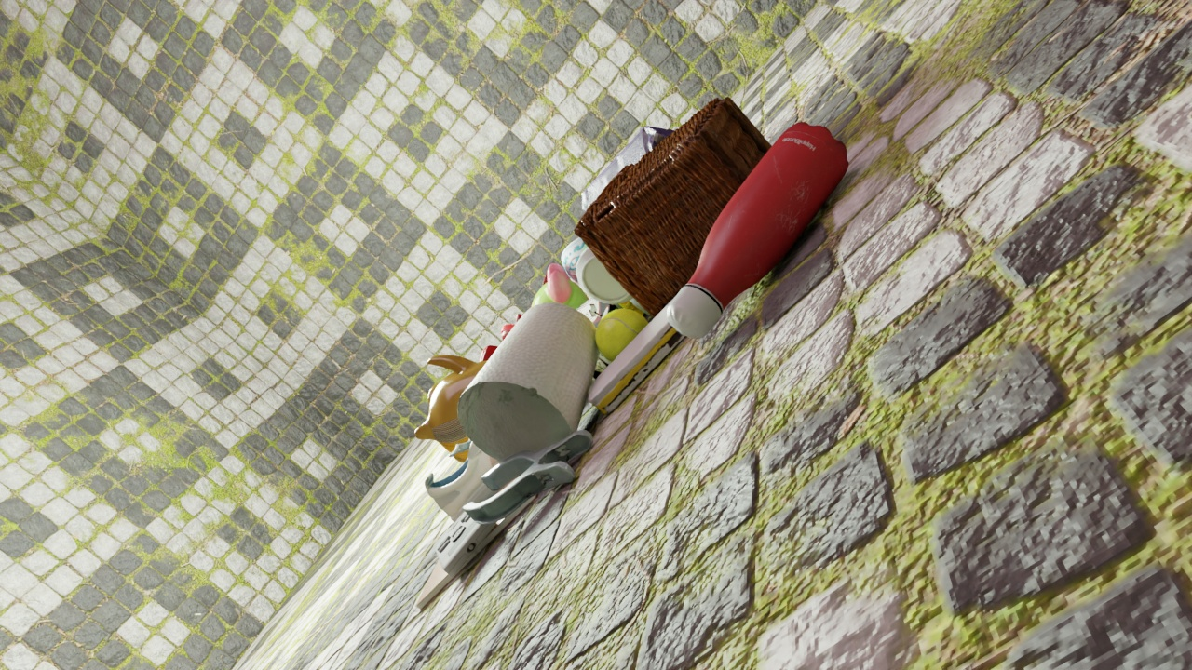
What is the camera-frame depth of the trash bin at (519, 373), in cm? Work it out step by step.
Edge pixels: (588, 319), (487, 455)
True size parallel to the image plane ~ 19.4 cm
Size in the image = sqrt((588 - 487)**2 + (455 - 319)**2) = 169 px
Focal length ~ 850 px
Distance from the camera = focal length * true size / size in the image = 850 * 19.4 / 169 = 97.6 cm
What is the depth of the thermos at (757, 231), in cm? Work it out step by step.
Edge pixels: (828, 128), (676, 331)
True size parallel to the image plane ~ 23.6 cm
Size in the image = sqrt((828 - 676)**2 + (331 - 128)**2) = 254 px
Distance from the camera = focal length * true size / size in the image = 850 * 23.6 / 254 = 79.0 cm
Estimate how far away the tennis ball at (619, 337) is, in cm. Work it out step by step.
Edge pixels: (640, 312), (600, 353)
True size parallel to the image plane ~ 6.7 cm
Size in the image = sqrt((640 - 600)**2 + (353 - 312)**2) = 57 px
Distance from the camera = focal length * true size / size in the image = 850 * 6.7 / 57 = 99.9 cm
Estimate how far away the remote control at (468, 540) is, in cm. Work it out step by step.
Edge pixels: (496, 523), (447, 573)
True size parallel to the image plane ~ 8.1 cm
Size in the image = sqrt((496 - 447)**2 + (573 - 523)**2) = 70 px
Distance from the camera = focal length * true size / size in the image = 850 * 8.1 / 70 = 98.4 cm
